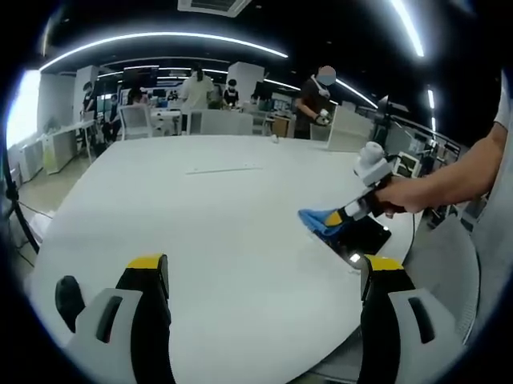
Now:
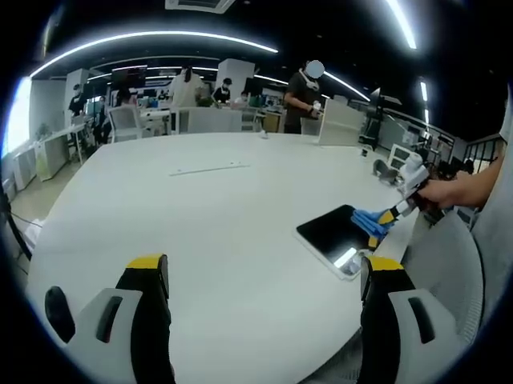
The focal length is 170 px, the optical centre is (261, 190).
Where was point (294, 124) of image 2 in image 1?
[304, 129]
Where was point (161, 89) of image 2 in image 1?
[171, 89]
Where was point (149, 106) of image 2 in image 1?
[159, 105]
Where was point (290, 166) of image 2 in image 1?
[300, 171]
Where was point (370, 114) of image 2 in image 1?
[378, 121]
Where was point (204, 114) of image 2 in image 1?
[215, 117]
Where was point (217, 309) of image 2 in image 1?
[236, 297]
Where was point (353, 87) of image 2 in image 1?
[362, 94]
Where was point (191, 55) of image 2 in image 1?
[201, 57]
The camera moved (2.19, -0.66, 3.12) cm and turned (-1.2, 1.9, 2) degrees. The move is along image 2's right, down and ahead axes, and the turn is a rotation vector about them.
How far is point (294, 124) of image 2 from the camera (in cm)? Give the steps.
Same point in image 1: (304, 129)
Lens distortion: too large to triangulate
Depth by eye ≈ 169.1 cm
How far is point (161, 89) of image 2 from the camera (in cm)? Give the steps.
Same point in image 1: (171, 89)
Lens distortion: too large to triangulate
Depth by eye ≈ 315.7 cm
